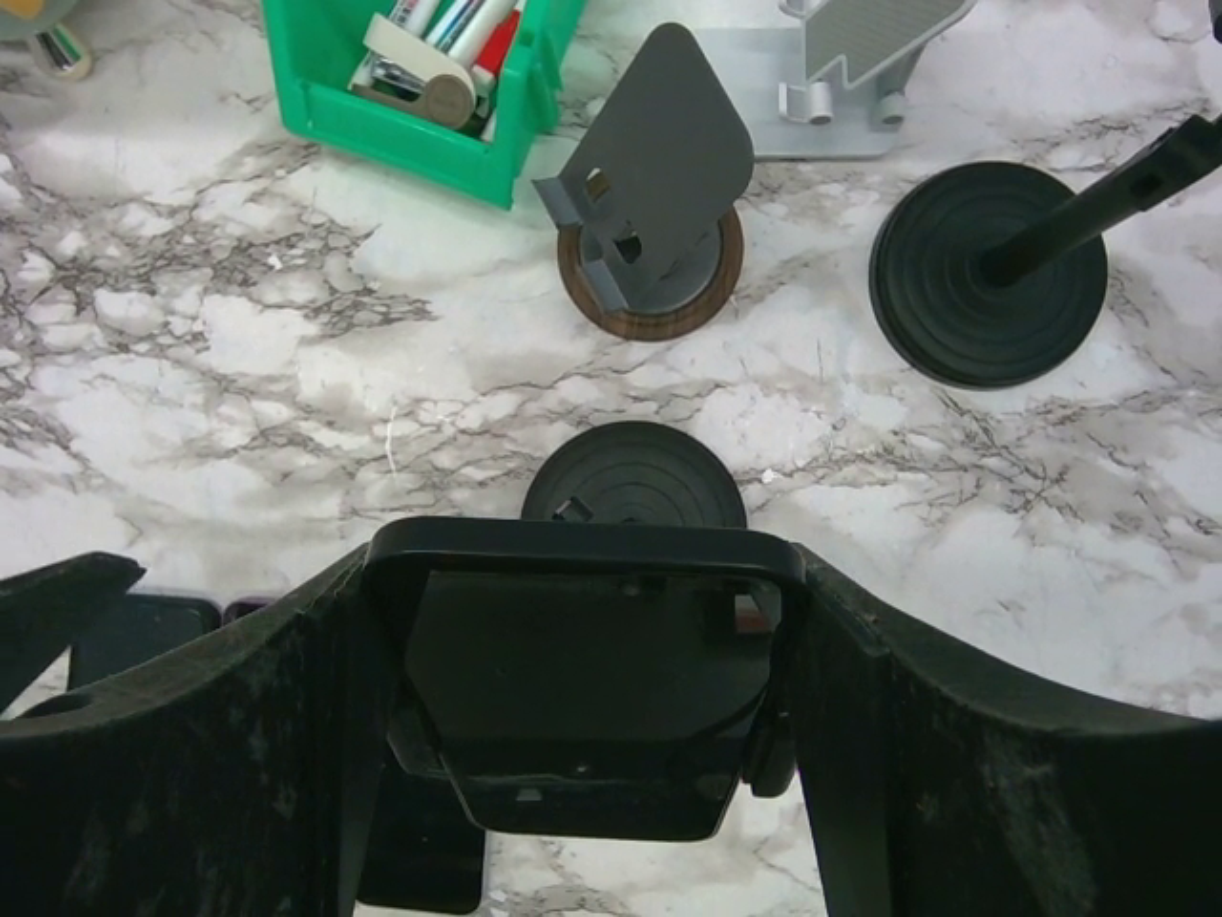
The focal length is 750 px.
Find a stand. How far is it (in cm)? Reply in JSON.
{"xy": [990, 256], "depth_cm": 35.0}
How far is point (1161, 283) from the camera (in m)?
0.37
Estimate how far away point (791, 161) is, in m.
0.38
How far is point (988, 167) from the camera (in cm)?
36.3
